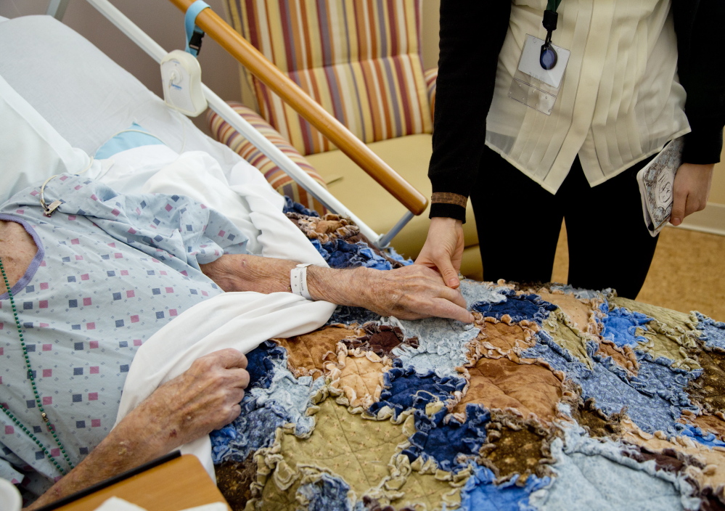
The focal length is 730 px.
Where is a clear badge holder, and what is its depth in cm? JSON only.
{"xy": [538, 77], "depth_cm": 116.6}
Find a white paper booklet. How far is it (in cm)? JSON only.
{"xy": [660, 186], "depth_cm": 117.1}
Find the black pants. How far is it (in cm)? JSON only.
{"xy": [539, 227], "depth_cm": 132.9}
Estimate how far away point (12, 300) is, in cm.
107.3
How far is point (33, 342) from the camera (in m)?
1.062
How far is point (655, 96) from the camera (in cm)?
115.3
